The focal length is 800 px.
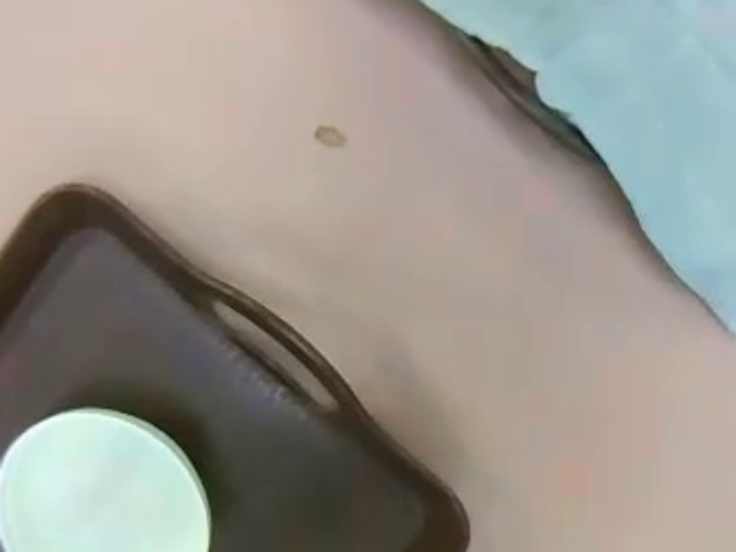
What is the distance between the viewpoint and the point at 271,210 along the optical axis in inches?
15.98

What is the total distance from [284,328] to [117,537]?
13.4 centimetres

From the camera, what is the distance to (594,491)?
41.9 cm

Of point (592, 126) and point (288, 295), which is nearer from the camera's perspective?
point (592, 126)

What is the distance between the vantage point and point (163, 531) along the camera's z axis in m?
0.366

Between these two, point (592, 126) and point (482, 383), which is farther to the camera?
point (482, 383)

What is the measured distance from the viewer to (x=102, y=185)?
0.406 m

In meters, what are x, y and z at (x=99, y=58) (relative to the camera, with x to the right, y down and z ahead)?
(-0.142, -0.117, 0.399)

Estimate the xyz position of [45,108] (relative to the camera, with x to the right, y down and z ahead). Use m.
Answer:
(-0.174, -0.093, 0.402)

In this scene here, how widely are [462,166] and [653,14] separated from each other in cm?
12.9

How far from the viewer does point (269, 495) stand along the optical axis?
41.8 cm

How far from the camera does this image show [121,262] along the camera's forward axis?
1.336 ft

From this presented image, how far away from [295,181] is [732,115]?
0.755 feet

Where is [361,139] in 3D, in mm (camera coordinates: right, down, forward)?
(-4, -69, 401)

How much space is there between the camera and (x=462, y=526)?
0.398 metres

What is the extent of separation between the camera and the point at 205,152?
1.324ft

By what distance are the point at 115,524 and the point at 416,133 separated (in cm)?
24.6

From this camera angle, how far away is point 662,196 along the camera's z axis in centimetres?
37.5

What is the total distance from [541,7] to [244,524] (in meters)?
0.314

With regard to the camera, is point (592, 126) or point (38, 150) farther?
point (38, 150)

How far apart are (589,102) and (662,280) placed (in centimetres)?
10.6
